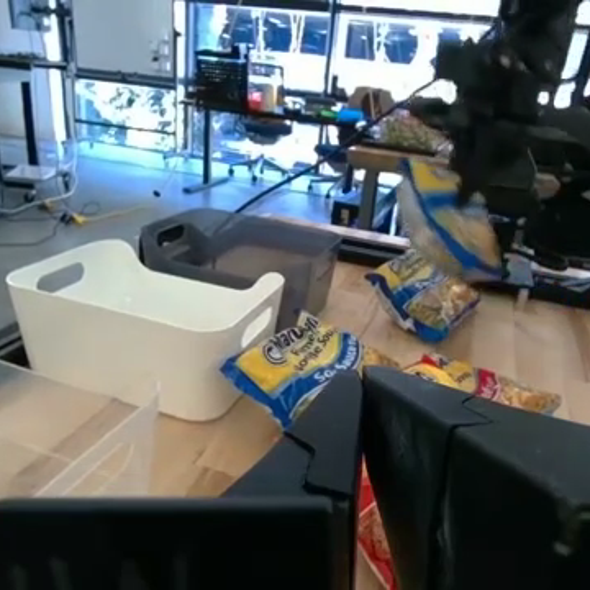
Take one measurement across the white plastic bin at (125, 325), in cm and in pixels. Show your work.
True size ≈ 18.5 cm
Edges: (12, 300), (242, 348)
Apparent size = sqrt((242 - 12)^2 + (348 - 300)^2) = 235 px
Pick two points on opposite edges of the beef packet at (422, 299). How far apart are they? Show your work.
True size ≈ 10.4 cm
Edges: (378, 269), (457, 322)
Apparent size = sqrt((457 - 378)^2 + (322 - 269)^2) = 95 px
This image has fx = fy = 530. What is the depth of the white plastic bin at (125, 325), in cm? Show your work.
Distance = focal length * true size / apparent size = 530 * 18.5 / 235 = 41.7 cm
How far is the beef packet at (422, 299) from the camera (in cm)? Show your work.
Distance = focal length * true size / apparent size = 530 * 10.4 / 95 = 58.0 cm
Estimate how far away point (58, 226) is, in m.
3.32
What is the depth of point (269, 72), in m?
4.12
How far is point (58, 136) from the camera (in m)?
4.31
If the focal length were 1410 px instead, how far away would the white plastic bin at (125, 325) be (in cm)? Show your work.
Distance = focal length * true size / apparent size = 1410 * 18.5 / 235 = 111.0 cm
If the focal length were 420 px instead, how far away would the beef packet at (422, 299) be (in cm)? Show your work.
Distance = focal length * true size / apparent size = 420 * 10.4 / 95 = 46.0 cm
